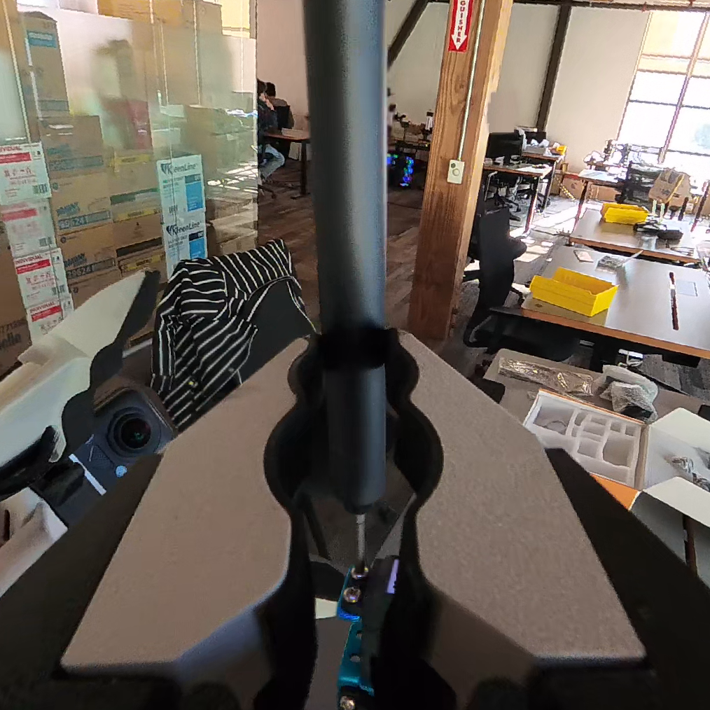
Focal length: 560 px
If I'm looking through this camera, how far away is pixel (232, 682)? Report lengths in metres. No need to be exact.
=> I'd estimate 0.07m.
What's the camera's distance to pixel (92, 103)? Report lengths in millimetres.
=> Maybe 2771mm.
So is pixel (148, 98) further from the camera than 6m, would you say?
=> No
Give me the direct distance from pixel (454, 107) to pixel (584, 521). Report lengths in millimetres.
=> It comes to 3547mm.
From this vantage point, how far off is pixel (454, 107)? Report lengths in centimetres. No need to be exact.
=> Roughly 329cm.
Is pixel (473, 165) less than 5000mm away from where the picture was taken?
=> Yes
